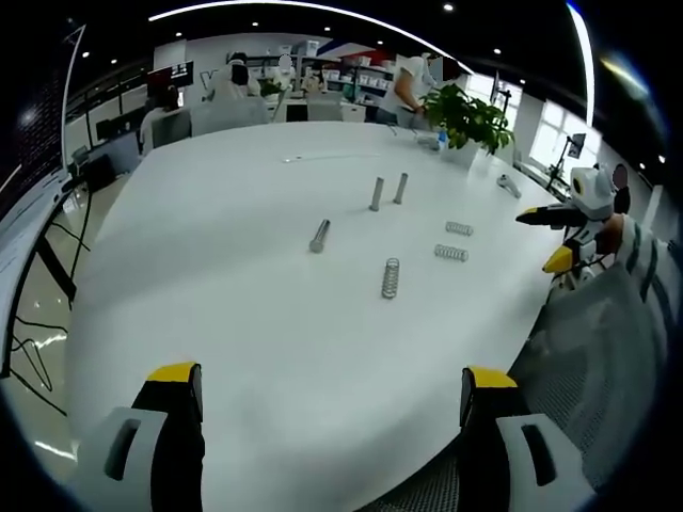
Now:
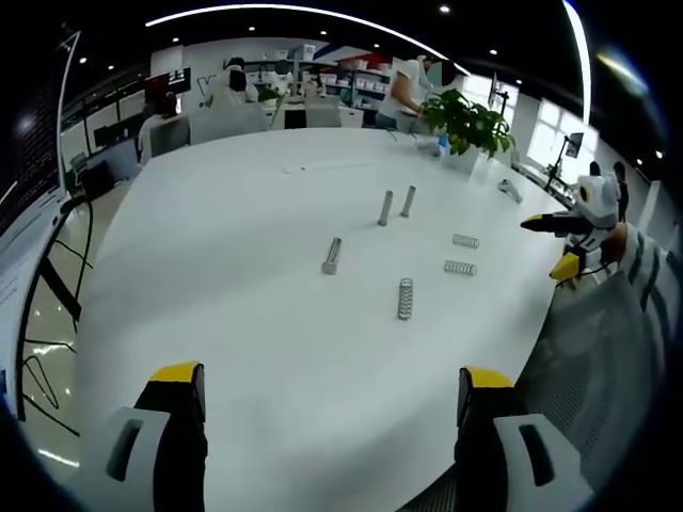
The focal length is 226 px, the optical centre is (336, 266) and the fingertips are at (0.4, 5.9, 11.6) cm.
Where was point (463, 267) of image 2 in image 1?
[454, 252]
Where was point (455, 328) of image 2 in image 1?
[442, 310]
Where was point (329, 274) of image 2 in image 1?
[316, 253]
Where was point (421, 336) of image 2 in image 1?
[405, 316]
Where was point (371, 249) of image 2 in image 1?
[362, 232]
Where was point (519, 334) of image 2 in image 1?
[513, 324]
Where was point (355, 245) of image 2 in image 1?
[345, 227]
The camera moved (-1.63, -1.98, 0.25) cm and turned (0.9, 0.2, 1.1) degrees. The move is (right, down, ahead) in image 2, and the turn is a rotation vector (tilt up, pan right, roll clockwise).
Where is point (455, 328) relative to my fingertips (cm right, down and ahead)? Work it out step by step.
Match in image 1: (442, 310)
Lens distortion: too large to triangulate
Estimated depth: about 22.8 cm
Right of the camera: about 13.6 cm
Down from the camera: about 7.1 cm
Offset = (right, down, depth) - fingertips = (13.6, 7.1, 22.8) - (0.4, 5.9, 11.6) = (13.2, 1.2, 11.2) cm
Would closing now pinch that exact spot? no
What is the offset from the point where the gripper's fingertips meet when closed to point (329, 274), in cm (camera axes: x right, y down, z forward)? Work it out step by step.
Match in image 1: (316, 253)
Lens distortion: small
With the camera's turn undone = (316, 253) rotated by (-0.9, -0.2, -1.1) degrees = (315, 257)
Parallax in y = 257 - 274 = -17 px
Pixels from centre = 257 - 266 = -9 px
Depth = (focal length * move down - pixels from centre * move ahead) / parallax = (226 * (-1.98) - (-9) * 0.25) / (-17) = (-447.48 - (-2.25)) / (-17) = -445.23 / (-17) = 26.2 cm
Right of the camera = (x - centre x) * depth / focal length = (329 - 336) * 26.2 / 226 = -0.8 cm
Down from the camera = (y - centre y) * depth / focal length = (274 - 266) * 26.2 / 226 = 0.9 cm
Offset = (right, down, depth) - fingertips = (-0.8, 0.9, 26.2) - (0.4, 5.9, 11.6) = (-1.2, -5.0, 14.6) cm
Would closing now pinch that exact spot? no
